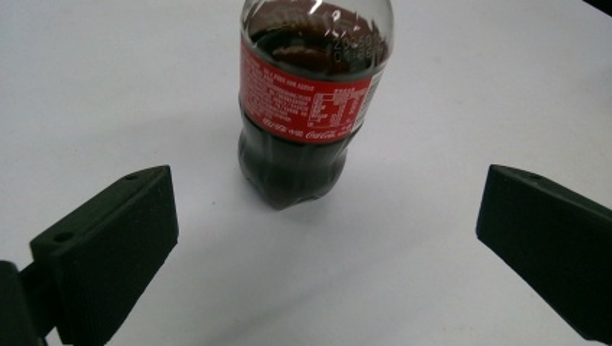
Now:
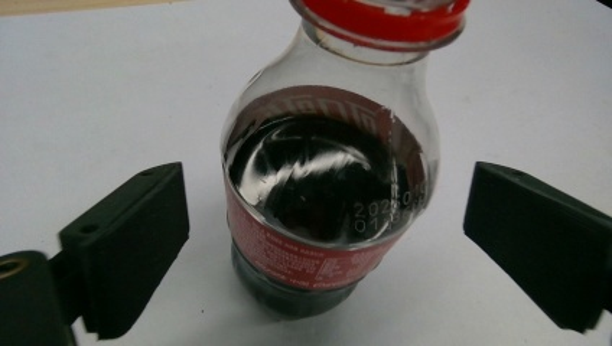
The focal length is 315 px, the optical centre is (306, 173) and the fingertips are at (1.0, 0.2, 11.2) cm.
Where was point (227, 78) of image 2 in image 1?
[227, 35]
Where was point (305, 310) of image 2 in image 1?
[299, 181]
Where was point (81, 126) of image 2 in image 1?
[99, 67]
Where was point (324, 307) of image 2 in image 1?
[315, 183]
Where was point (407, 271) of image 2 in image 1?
[382, 181]
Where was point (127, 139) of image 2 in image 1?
[141, 79]
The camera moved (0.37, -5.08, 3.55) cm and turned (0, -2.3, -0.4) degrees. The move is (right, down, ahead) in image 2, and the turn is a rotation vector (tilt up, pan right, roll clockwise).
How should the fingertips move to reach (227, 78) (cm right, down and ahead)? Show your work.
Same point in image 1: (227, 35)
Lens distortion: small
With the camera's turn undone = (227, 35) rotated by (0, 2.3, 0.4) degrees = (241, 36)
Shift in y = 36 − 78 = -42 px
Pixels from centre = 36 − 173 = -137 px
Depth = (focal length × move down − pixels from centre × move ahead) ÷ shift = (315 × (-5.08) − (-137) × 3.55) ÷ (-42) = (-1600.2 − (-486.35)) ÷ (-42) = -1113.85 ÷ (-42) = 26.5 cm
Right of the camera = (x − centre x) × depth ÷ focal length = (227 − 306) × 26.5 ÷ 315 = -6.6 cm
Down from the camera = (y − centre y) × depth ÷ focal length = (78 − 173) × 26.5 ÷ 315 = -8.0 cm
From the fingertips = (right, down, depth) − fingertips = (-6.6, -8.0, 26.5) − (1.0, 0.2, 11.2) = (-7.6, -8.2, 15.3) cm
Is that point where the fingertips would close? no
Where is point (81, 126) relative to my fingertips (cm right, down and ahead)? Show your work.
Same point in image 1: (99, 67)
Lens distortion: small
With the camera's turn undone = (99, 67) rotated by (0, 2.3, 0.4) degrees = (117, 68)
Shift in y = 68 − 126 = -58 px
Pixels from centre = 68 − 173 = -105 px
Depth = (focal length × move down − pixels from centre × move ahead) ÷ shift = (315 × (-5.08) − (-105) × 3.55) ÷ (-58) = (-1600.2 − (-372.75)) ÷ (-58) = -1227.45 ÷ (-58) = 21.2 cm
Right of the camera ≈ -15.3 cm
Down from the camera ≈ -3.2 cm
From the fingertips = (right, down, depth) − fingertips = (-15.3, -3.2, 21.2) − (1.0, 0.2, 11.2) = (-16.3, -3.4, 10.0) cm
Is that point where the fingertips would close? no
